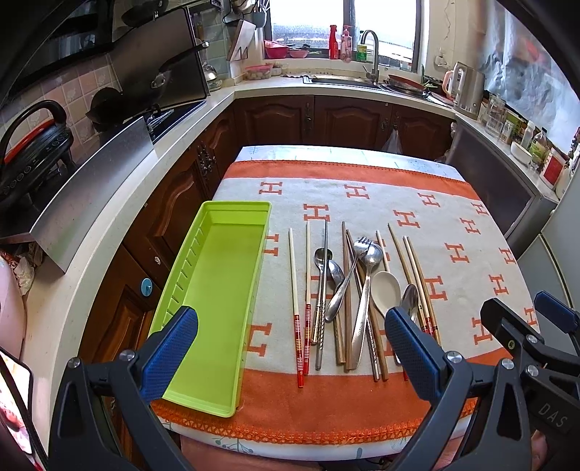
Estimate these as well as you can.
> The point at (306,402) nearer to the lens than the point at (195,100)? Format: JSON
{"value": true}
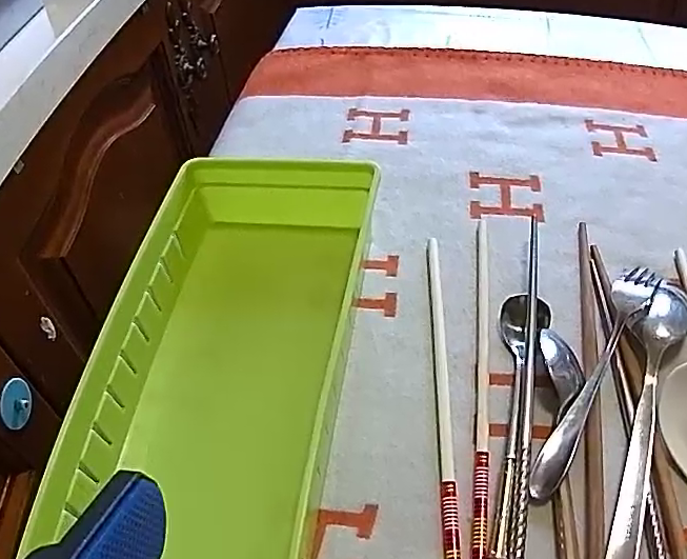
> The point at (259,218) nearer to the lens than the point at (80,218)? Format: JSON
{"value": true}
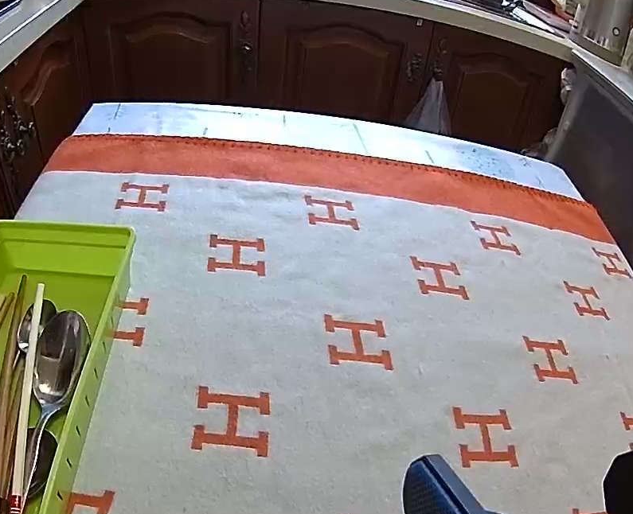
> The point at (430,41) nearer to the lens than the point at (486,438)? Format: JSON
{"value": false}
